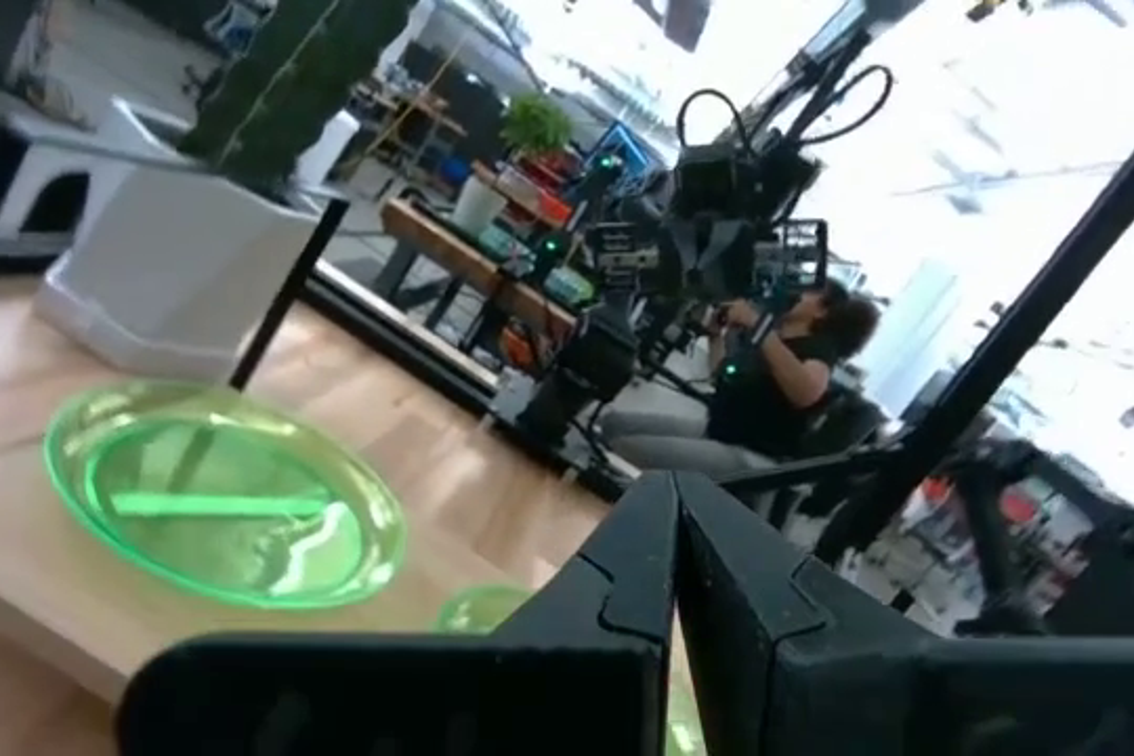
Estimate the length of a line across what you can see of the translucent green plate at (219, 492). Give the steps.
Actual size ≈ 15.9 cm
Edges: (59, 414), (389, 579)
Apparent size = √((389 − 59)² + (579 − 414)²) = 369 px
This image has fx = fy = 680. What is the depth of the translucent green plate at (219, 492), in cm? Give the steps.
Distance = focal length × actual size / apparent size = 680 × 15.9 / 369 = 29.3 cm
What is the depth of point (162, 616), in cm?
24.9
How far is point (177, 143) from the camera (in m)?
0.459
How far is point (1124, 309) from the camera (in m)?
3.760
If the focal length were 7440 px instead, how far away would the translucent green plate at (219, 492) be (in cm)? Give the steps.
Distance = focal length × actual size / apparent size = 7440 × 15.9 / 369 = 320.6 cm
